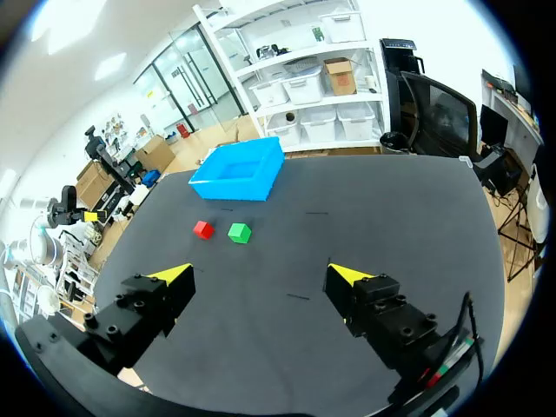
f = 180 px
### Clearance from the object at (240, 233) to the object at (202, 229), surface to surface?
2.8 inches

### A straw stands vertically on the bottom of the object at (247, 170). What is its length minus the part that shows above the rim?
2.6 inches

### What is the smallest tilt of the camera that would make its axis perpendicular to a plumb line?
46 deg

